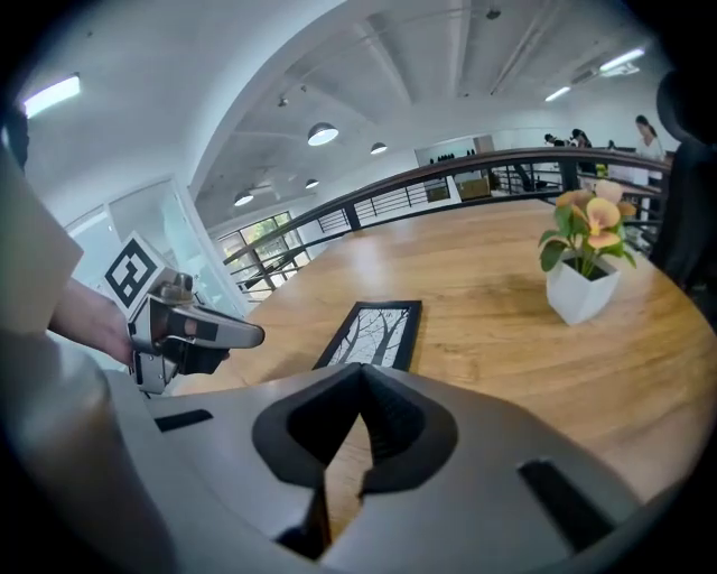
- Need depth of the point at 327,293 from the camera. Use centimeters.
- I'd say 39 cm.
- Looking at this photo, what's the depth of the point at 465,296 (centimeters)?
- It's about 23 cm away.
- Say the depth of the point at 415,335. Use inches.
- It's 8 in away.
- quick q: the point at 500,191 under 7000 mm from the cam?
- Yes.
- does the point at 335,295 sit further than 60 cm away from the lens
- No.
